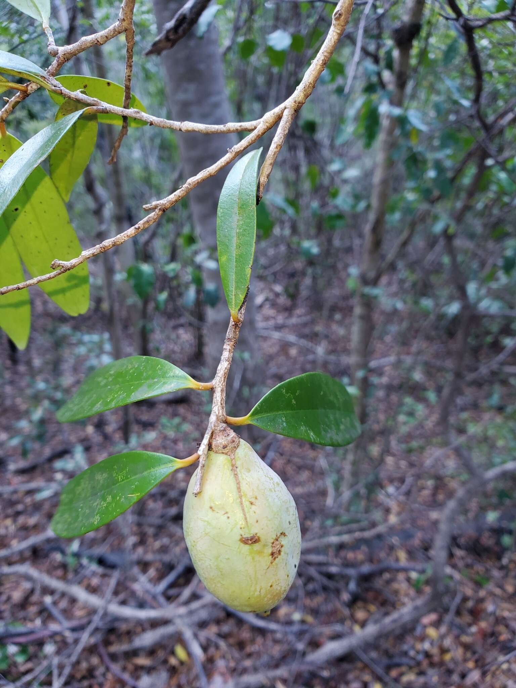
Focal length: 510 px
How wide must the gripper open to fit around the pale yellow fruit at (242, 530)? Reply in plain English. Looks like 3.5 centimeters.
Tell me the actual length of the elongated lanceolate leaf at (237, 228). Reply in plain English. Somewhere around 5.1 centimeters.
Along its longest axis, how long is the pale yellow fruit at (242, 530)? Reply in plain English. I'd say 5.2 centimeters.
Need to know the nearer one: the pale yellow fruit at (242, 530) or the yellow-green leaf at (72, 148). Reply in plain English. That's the pale yellow fruit.
